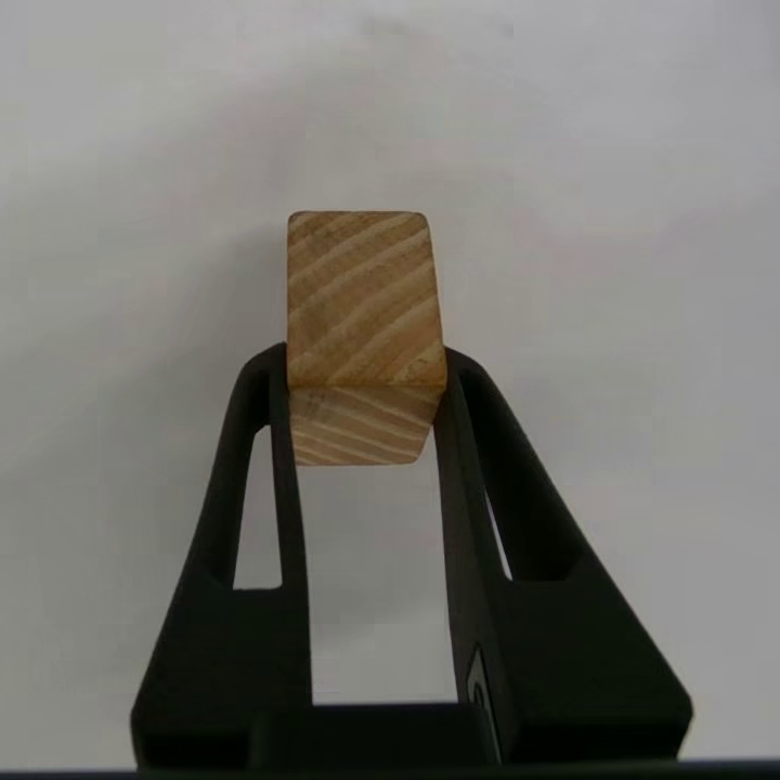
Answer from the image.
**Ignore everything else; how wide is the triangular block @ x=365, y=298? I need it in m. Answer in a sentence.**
The real-world width of the triangular block @ x=365, y=298 is close to 0.026 m.

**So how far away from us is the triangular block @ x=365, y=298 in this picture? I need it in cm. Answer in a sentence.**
The estimated depth of the triangular block @ x=365, y=298 from the camera is 12.0 cm.

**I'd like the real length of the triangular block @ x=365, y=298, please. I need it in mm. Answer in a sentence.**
Taking its longest dimension, the triangular block @ x=365, y=298 measures about 48 mm.

